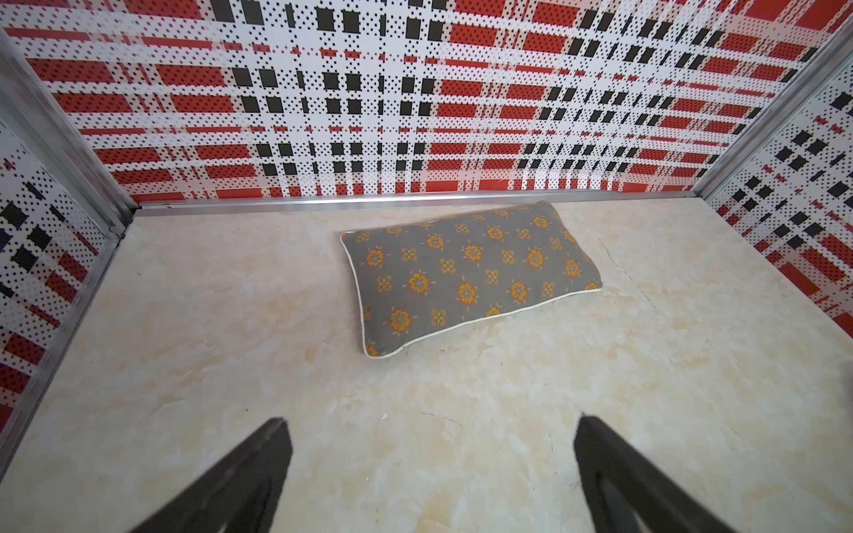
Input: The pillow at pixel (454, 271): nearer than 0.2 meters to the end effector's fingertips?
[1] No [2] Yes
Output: [1] No
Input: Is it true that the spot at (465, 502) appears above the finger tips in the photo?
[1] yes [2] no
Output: [2] no
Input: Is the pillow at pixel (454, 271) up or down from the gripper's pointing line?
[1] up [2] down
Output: [2] down
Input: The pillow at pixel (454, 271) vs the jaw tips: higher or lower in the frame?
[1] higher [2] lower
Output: [1] higher
